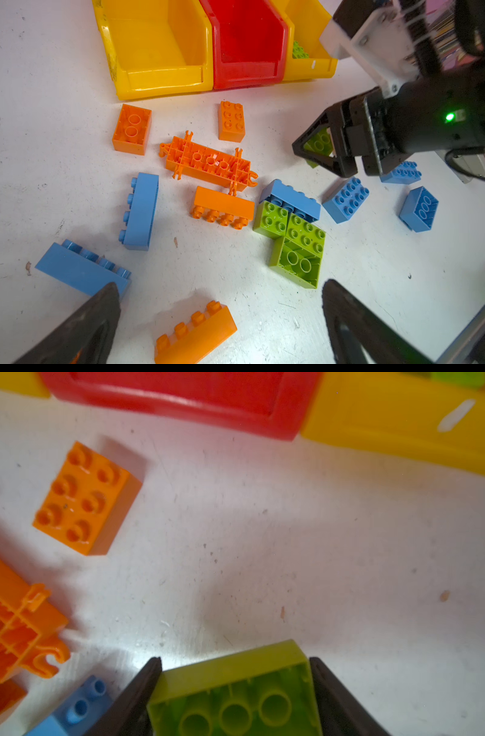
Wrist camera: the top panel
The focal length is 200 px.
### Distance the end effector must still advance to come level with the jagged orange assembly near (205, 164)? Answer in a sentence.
The along-axis distance from the fingertips to the jagged orange assembly near (205, 164) works out to 6 in.

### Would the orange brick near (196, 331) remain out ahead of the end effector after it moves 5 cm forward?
No.

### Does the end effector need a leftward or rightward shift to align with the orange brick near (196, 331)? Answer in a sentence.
With respect to the fingers, the orange brick near (196, 331) is located on the left.

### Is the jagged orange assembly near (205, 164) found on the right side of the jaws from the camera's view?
No.

